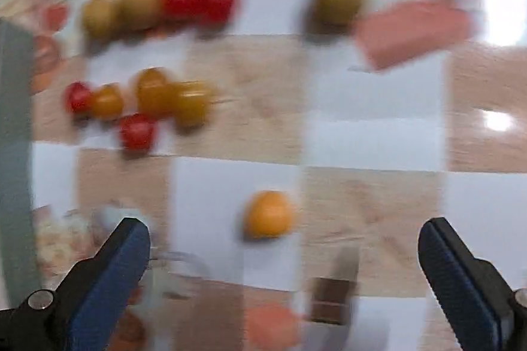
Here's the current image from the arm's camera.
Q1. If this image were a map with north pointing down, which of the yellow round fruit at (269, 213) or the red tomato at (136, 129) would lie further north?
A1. the yellow round fruit

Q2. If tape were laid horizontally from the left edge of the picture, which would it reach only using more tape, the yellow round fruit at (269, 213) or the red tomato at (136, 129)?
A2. the yellow round fruit

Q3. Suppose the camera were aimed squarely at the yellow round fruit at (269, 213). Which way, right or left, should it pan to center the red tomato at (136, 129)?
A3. left

